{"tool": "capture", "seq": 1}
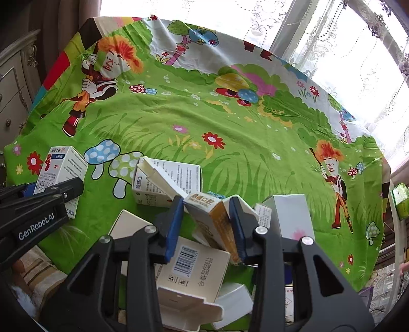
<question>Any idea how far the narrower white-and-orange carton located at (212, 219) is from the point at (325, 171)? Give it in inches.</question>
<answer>approx. 14.5 inches</answer>
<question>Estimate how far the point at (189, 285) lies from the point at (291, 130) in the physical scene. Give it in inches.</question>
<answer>approx. 15.3 inches</answer>
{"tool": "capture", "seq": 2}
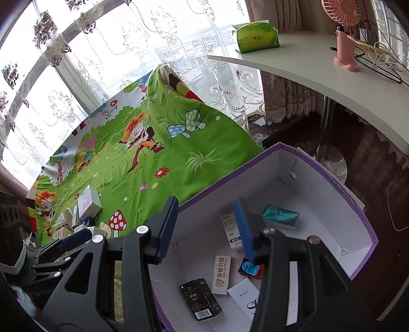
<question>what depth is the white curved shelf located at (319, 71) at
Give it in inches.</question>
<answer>approx. 8.0 inches</answer>
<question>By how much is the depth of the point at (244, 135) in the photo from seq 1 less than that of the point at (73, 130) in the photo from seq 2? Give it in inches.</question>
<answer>11.9 inches</answer>
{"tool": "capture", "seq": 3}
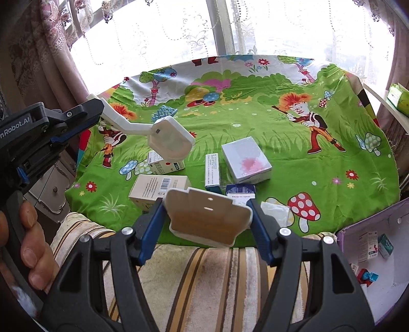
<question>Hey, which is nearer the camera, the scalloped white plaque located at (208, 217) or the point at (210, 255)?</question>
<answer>the scalloped white plaque located at (208, 217)</answer>
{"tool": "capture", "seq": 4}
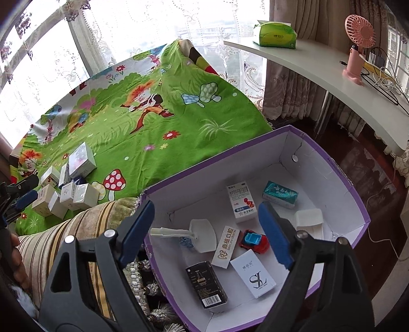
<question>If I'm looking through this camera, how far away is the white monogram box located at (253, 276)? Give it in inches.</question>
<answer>approx. 7.5 inches</answer>
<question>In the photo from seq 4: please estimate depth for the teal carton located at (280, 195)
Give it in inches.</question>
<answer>approx. 10.9 inches</answer>
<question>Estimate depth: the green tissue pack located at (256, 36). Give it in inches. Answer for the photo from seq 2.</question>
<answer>approx. 13.2 inches</answer>
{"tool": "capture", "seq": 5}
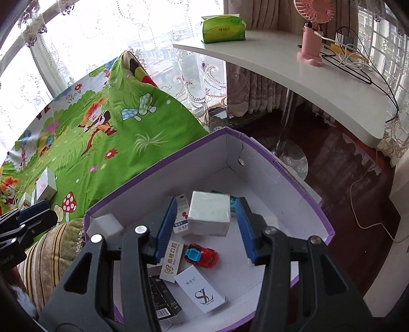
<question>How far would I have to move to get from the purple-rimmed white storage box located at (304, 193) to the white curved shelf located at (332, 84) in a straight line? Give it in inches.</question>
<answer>approx. 7.5 inches</answer>
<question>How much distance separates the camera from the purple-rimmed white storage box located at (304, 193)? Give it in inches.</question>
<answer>approx. 6.9 inches</answer>
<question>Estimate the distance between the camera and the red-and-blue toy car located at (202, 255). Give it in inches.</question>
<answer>approx. 8.4 inches</answer>
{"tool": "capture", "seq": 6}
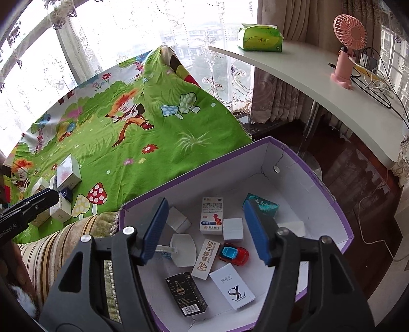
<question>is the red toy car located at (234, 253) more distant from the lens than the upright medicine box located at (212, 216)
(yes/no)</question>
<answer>no</answer>
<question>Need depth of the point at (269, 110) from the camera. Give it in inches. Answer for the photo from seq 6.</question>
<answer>approx. 38.2 inches</answer>
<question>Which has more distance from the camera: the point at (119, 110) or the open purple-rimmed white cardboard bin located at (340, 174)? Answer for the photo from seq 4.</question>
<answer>the point at (119, 110)</answer>
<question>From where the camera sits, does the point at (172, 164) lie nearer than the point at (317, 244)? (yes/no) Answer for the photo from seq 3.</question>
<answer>no</answer>
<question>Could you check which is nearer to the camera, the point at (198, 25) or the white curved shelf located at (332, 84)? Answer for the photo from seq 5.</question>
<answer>the white curved shelf located at (332, 84)</answer>
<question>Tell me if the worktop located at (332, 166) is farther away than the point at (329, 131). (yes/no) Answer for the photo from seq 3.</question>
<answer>no</answer>
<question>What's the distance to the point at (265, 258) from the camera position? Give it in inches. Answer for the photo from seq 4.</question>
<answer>approx. 9.1 inches</answer>
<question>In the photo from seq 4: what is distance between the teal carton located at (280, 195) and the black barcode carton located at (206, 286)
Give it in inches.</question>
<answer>approx. 8.4 inches</answer>
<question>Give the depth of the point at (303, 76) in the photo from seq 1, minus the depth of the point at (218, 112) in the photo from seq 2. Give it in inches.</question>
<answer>3.5 inches</answer>
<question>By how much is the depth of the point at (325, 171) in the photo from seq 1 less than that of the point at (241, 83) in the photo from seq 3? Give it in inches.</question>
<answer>7.8 inches</answer>
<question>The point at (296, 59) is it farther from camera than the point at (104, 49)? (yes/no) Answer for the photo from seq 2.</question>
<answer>no</answer>
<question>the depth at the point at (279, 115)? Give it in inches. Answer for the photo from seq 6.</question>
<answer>approx. 39.7 inches</answer>
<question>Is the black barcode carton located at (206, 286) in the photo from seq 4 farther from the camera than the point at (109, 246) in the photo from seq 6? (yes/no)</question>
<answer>yes</answer>
